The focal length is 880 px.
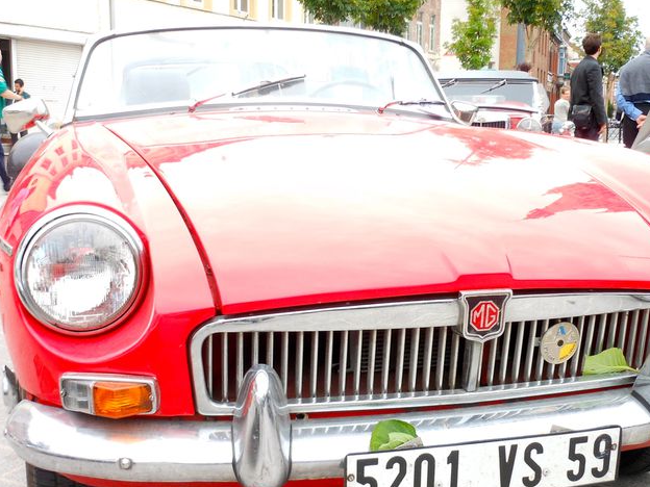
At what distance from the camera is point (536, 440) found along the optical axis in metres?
1.90

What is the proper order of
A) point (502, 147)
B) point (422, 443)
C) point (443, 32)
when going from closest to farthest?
point (422, 443)
point (502, 147)
point (443, 32)

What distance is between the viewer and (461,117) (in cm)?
383

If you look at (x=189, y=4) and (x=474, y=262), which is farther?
(x=189, y=4)

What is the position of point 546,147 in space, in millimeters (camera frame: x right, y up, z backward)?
(726, 316, -2902)

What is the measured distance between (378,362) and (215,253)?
443 mm

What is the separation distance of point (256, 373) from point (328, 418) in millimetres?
209

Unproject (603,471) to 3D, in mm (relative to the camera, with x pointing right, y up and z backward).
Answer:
(621, -510, -1969)

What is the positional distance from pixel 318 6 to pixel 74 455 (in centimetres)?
2077

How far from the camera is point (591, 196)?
238 centimetres

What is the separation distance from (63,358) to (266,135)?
1.02 meters

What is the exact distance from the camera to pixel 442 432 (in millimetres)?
1884

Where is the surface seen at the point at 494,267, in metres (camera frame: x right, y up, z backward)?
(0.37, -0.05, -1.94)

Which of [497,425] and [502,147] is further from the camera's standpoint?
[502,147]

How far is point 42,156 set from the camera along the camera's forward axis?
8.63ft

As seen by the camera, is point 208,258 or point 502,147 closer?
point 208,258

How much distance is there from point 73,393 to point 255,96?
161cm

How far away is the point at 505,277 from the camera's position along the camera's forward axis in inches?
76.0

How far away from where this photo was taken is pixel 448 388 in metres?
1.99

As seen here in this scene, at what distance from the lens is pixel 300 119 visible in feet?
9.62

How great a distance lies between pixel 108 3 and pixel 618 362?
21.3 metres

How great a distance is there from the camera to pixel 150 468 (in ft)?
5.85

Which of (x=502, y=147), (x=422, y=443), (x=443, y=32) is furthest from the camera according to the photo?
(x=443, y=32)
